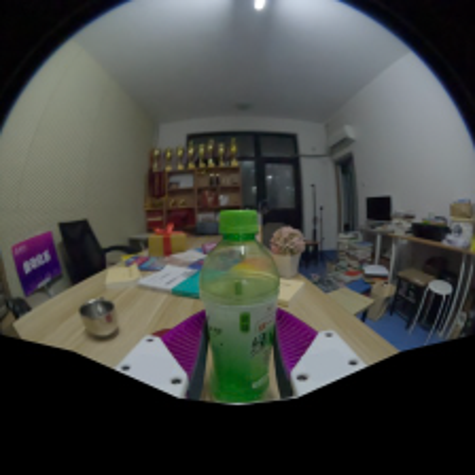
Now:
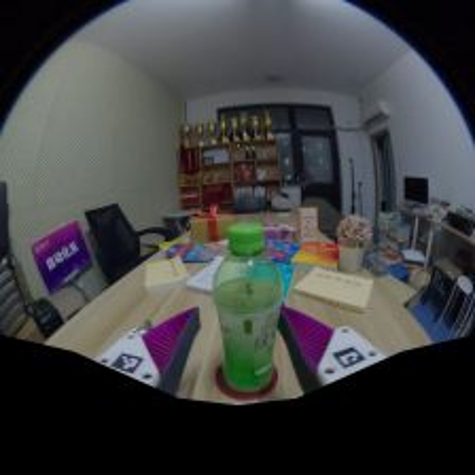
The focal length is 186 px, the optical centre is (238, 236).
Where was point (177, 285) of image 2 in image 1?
[130, 283]
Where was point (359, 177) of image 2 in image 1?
[321, 201]
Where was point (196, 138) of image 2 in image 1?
[164, 163]
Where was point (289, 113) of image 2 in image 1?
[255, 141]
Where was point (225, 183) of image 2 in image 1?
[189, 208]
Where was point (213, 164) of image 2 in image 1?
[178, 189]
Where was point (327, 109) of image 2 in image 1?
[293, 136]
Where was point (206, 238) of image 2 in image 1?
[161, 252]
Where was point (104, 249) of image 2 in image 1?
[74, 261]
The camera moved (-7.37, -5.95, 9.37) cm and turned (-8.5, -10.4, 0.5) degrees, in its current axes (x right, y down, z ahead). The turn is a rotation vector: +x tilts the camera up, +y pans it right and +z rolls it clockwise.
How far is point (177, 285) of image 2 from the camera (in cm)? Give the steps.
Same point in image 1: (130, 283)
Lens distortion: too large to triangulate
Estimated depth ~ 47.2 cm
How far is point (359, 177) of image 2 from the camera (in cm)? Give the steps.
Same point in image 1: (321, 201)
Lens distortion: too large to triangulate
Estimated depth ~ 301.3 cm
